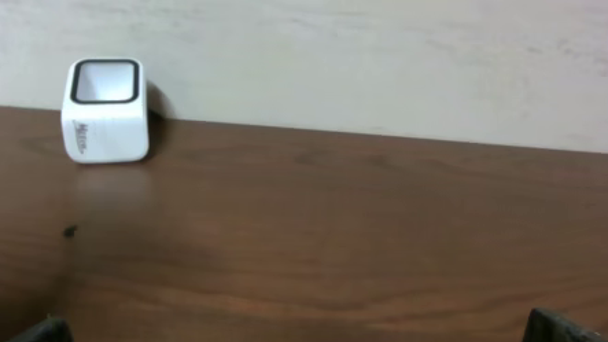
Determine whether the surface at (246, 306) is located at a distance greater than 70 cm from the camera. no
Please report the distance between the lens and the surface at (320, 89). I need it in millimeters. ~582 mm
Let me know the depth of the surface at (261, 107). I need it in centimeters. ~59.6 cm
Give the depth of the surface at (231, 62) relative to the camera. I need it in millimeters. ~568 mm
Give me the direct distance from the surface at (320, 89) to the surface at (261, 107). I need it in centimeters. ~8.2 cm
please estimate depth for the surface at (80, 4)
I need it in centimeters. ~54.0 cm
